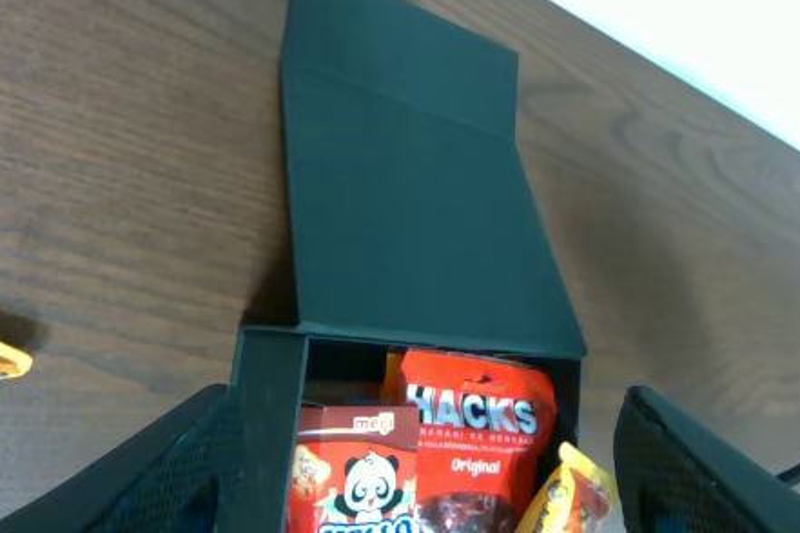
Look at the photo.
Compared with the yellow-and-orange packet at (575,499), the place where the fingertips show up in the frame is higher.
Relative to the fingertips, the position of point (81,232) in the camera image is higher.
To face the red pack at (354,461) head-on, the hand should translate 3.3 centimetres left and 15.6 centimetres down.
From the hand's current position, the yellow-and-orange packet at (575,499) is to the right.
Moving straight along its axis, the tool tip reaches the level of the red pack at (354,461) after 12.4 centimetres.
